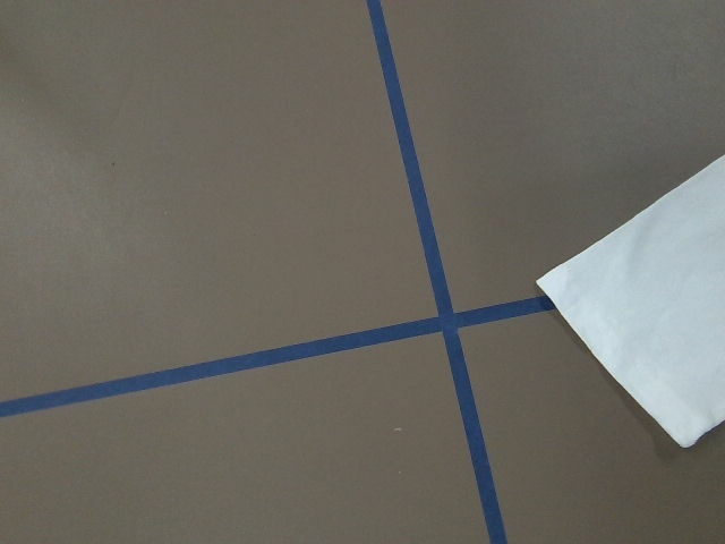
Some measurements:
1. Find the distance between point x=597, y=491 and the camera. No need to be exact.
32 cm.
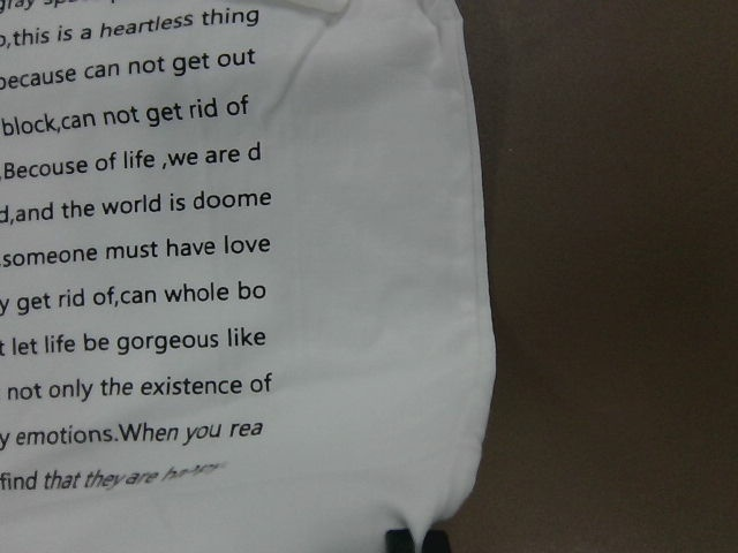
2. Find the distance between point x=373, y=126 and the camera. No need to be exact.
25 cm.
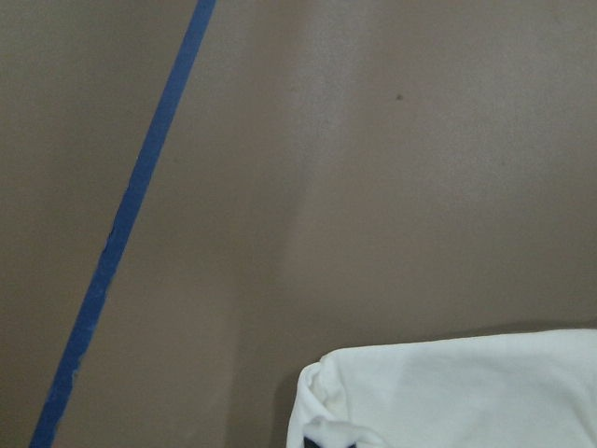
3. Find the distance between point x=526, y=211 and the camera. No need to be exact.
25 cm.
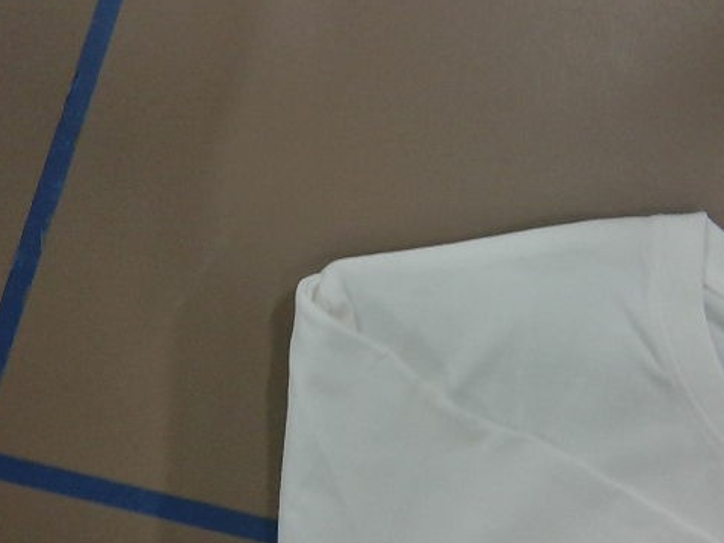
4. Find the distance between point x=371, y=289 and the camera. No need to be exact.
30 cm.
